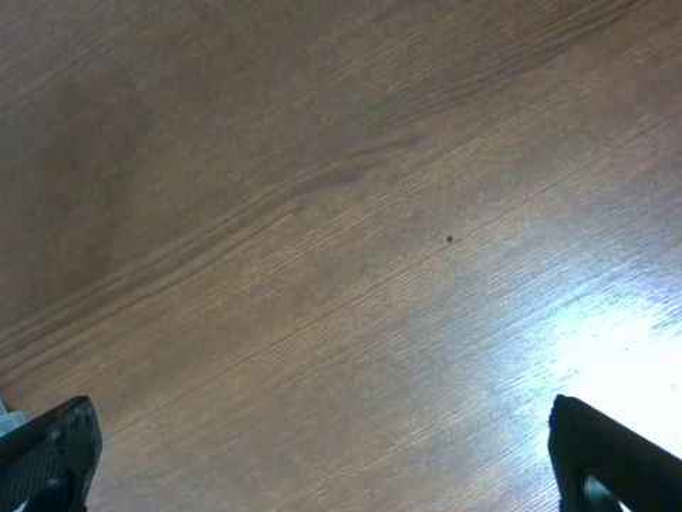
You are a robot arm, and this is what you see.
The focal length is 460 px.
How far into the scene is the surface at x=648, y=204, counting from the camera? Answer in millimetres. approximately 334 millimetres
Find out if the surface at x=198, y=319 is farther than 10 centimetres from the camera yes
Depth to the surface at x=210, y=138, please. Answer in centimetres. approximately 32.7 centimetres
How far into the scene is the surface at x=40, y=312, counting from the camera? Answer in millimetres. approximately 320 millimetres
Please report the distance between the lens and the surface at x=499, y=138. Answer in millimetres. approximately 332 millimetres
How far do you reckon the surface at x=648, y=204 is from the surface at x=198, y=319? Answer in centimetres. approximately 32.7 centimetres
